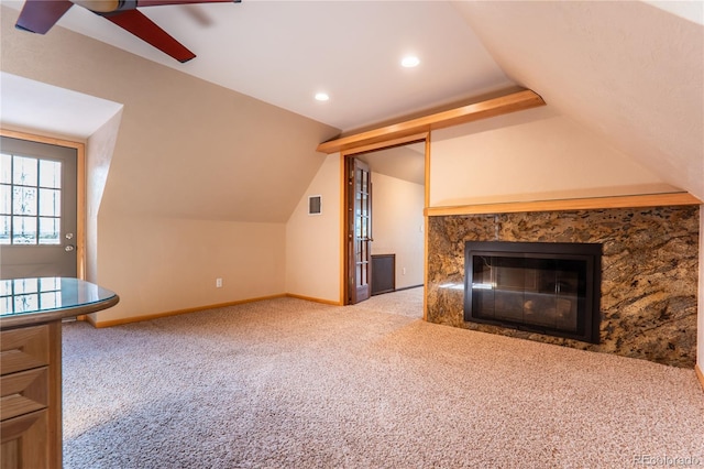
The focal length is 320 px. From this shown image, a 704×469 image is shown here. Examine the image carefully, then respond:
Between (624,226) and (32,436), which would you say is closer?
(32,436)

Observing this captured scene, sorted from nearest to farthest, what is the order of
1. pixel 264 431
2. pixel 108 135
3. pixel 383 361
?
pixel 264 431
pixel 383 361
pixel 108 135

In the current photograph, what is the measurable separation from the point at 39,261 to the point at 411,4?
451 centimetres

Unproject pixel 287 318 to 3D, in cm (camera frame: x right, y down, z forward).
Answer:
(-79, 103, 396)

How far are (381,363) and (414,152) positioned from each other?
3.81m

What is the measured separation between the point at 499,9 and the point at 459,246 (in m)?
2.40

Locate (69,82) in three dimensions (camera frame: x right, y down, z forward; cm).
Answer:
(-222, -120, 255)

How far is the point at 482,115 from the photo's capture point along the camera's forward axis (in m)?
3.27

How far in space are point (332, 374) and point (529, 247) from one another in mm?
2234

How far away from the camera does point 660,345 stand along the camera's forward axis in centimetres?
257

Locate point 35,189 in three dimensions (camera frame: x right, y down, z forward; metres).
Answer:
(-3.51, -0.50, 3.60)

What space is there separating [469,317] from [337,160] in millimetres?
2768

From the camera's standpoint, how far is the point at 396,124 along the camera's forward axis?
3.76m

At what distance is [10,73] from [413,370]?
3632 millimetres

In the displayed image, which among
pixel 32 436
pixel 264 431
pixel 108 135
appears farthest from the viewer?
pixel 108 135

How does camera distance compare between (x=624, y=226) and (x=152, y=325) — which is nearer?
(x=624, y=226)

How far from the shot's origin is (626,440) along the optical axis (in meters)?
1.60

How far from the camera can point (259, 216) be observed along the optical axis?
4.99 metres

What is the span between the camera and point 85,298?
1247 millimetres

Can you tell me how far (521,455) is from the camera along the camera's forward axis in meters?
1.50

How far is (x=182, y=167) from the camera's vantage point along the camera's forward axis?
12.2ft

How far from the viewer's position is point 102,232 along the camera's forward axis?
3611 mm

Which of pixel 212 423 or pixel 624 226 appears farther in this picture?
pixel 624 226
